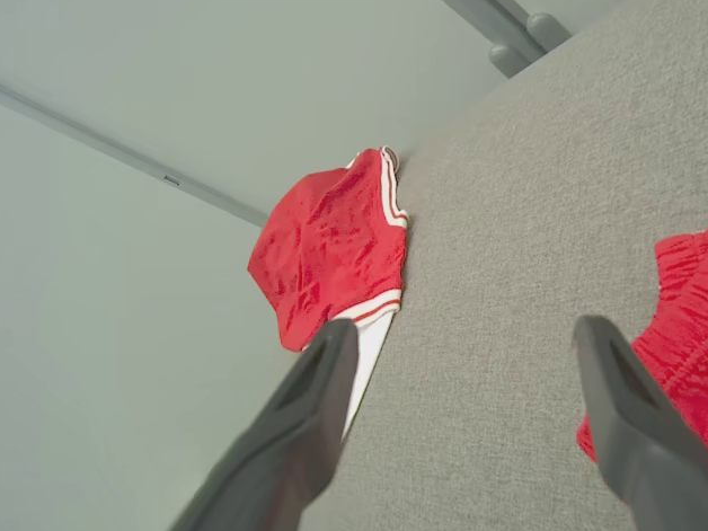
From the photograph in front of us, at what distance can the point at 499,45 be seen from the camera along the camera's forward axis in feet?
2.433

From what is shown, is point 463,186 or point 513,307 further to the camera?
point 463,186

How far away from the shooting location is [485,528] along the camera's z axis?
24.7cm

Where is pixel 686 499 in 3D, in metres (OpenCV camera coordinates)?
(0.041, 0.029, 0.062)

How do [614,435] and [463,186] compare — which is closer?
[614,435]

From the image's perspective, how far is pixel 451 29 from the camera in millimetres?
742

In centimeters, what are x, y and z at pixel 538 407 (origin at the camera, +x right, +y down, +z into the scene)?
(8.4, 6.5, 24.2)

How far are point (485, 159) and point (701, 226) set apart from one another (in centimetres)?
19.8

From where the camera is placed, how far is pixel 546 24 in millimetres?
694

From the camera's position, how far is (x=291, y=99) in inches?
37.64

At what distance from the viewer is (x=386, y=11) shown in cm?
74.7

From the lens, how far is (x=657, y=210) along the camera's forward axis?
8.83 inches

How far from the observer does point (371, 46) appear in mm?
808

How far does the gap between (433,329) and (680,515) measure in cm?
28.1

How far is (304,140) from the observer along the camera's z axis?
3.445ft

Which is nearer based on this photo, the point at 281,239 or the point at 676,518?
the point at 676,518

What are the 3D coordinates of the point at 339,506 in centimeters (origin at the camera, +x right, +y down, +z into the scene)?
(-0.9, 16.0, 37.0)

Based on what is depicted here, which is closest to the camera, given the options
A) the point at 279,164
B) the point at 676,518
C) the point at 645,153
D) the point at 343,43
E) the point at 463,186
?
the point at 676,518

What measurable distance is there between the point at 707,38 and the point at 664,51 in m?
0.025

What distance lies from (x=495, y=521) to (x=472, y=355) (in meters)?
0.087

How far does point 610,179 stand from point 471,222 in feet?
0.365

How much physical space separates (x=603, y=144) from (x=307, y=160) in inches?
33.88

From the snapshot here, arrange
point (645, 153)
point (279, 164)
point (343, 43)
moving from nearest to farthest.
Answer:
point (645, 153) < point (343, 43) < point (279, 164)
